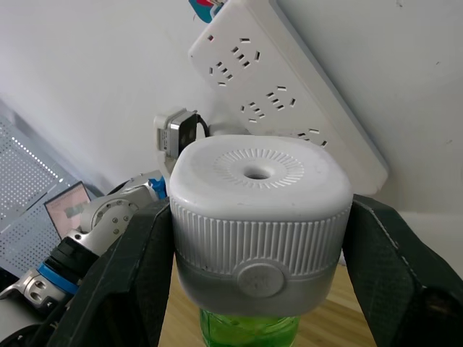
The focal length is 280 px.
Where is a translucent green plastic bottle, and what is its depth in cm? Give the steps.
Position in the image: (222, 330)
Opposite edges: (201, 327), (295, 334)
Size in the image = √((295 − 201)² + (334 − 327)²) = 94 px
Real size ≈ 3.5 cm
Depth = focal length × real size ÷ size in the image = 280 × 3.5 ÷ 94 = 10.4 cm
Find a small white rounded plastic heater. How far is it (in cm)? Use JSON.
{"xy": [261, 204], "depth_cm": 7.3}
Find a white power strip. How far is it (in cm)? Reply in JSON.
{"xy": [253, 58], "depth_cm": 19.9}
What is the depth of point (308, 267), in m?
0.078
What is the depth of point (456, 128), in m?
0.183
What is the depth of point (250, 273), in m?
0.076
